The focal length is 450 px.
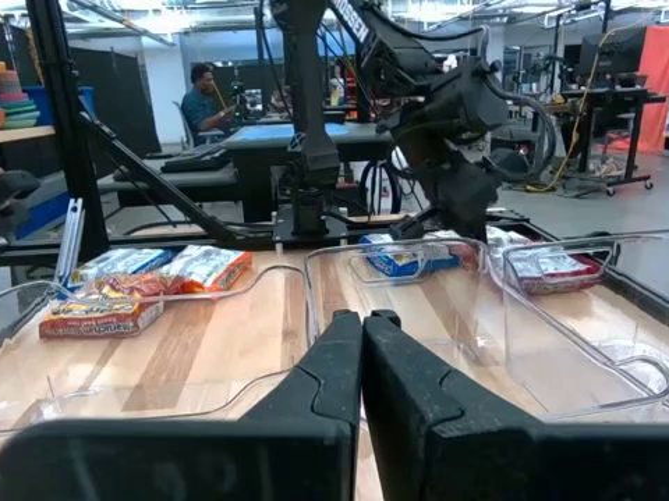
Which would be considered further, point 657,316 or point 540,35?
point 540,35

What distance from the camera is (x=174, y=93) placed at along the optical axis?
4.129m

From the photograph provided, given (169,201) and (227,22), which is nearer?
(169,201)

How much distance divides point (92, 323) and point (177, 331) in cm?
10.4

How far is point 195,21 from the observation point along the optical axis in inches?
155.52

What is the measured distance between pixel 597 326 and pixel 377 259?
277mm

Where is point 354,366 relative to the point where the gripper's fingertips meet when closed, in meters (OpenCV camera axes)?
(-0.004, 0.000, -0.035)

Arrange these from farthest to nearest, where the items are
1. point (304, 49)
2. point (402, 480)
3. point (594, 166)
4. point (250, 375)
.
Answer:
point (594, 166) → point (304, 49) → point (250, 375) → point (402, 480)

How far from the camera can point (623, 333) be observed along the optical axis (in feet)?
1.529

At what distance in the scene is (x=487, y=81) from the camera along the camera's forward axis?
46.7cm

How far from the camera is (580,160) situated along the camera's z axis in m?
3.705

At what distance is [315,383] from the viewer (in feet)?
0.221

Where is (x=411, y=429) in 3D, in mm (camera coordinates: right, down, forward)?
(11, 25, 63)

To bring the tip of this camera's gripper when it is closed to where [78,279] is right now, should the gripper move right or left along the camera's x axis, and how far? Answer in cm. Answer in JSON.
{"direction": "left", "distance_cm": 38.4}

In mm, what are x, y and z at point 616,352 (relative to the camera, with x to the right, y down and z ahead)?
(271, 99, 435)

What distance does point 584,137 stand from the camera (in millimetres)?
3650

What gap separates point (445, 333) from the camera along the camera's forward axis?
0.476 m

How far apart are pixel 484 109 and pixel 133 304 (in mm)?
457

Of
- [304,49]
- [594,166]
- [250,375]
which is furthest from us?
[594,166]

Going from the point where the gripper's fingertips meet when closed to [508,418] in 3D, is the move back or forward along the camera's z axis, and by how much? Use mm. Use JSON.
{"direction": "back", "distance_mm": 52}

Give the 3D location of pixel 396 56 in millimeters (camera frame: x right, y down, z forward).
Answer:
(67, -212, 490)

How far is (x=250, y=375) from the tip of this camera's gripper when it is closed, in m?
0.342

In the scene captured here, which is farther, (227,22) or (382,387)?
(227,22)

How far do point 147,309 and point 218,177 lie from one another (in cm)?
113.8

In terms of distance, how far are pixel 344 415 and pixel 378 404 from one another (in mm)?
26

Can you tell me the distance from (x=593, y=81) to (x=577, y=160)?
630mm

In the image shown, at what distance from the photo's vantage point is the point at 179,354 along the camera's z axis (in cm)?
46.2
